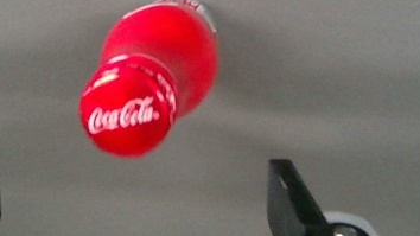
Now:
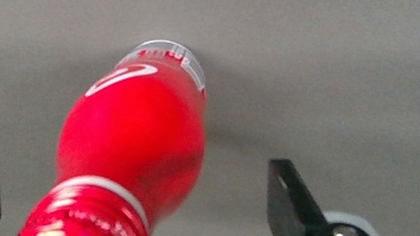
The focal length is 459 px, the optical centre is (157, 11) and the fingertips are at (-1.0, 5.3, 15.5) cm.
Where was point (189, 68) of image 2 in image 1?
[203, 14]
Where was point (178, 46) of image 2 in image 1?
out of view
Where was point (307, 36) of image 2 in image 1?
out of view
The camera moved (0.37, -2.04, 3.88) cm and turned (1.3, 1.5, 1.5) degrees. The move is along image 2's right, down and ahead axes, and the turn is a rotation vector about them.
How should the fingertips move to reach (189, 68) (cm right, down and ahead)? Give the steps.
In image 1: (203, 14)
Lens distortion: small
Corrected for the turn = (203, 14) rotated by (-1.3, -1.5, -1.5) degrees = (191, 23)
Shift in y = 23 - 68 = -45 px
Pixels from centre = 23 - 11 = 12 px
Depth = (focal length * move down - pixels from centre * move ahead) / shift = (459 * (-2.04) - 12 * 3.88) / (-45) = (-936.36 - 46.56) / (-45) = -982.92 / (-45) = 21.8 cm
Right of the camera = (x - centre x) * depth / focal length = (189 - 157) * 21.8 / 459 = 1.5 cm
Down from the camera = (y - centre y) * depth / focal length = (68 - 11) * 21.8 / 459 = 2.7 cm
Offset = (right, down, depth) - fingertips = (1.5, 2.7, 21.8) - (-1.0, 5.3, 15.5) = (2.5, -2.6, 6.3) cm
Between the fingers? no
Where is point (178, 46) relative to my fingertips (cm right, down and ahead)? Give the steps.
In image 1: out of view, so can't triangulate
Depth: about 25.5 cm
Right of the camera = (x - centre x) * depth / focal length = (178 - 157) * 25.5 / 459 = 1.2 cm
Down from the camera = (y - centre y) * depth / focal length = (46 - 11) * 25.5 / 459 = 1.9 cm
Offset = (right, down, depth) - fingertips = (1.2, 1.9, 25.5) - (-1.0, 5.3, 15.5) = (2.2, -3.4, 10.0) cm
Between the fingers? no
